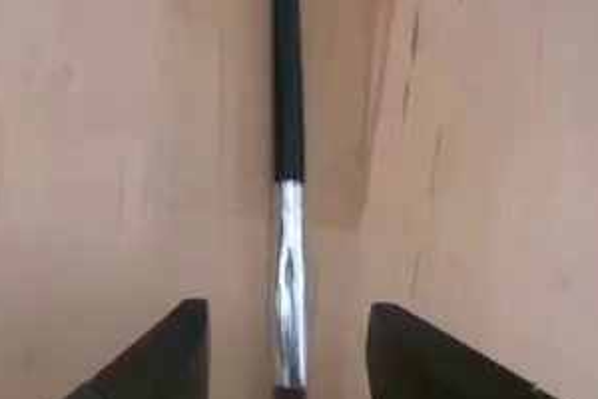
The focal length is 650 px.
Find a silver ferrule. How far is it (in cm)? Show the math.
Location: (290, 190)
Opposite edges: (290, 182), (290, 388)
Apparent size = 388 − 182 = 206 px
Real size ≈ 4.3 cm
Distance from the camera = focal length × real size / apparent size = 650 × 4.3 / 206 = 13.6 cm
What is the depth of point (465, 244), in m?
0.14
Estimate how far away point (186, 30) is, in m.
0.13
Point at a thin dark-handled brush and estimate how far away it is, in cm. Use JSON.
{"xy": [290, 92], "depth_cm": 13.6}
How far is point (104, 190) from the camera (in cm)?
12.7
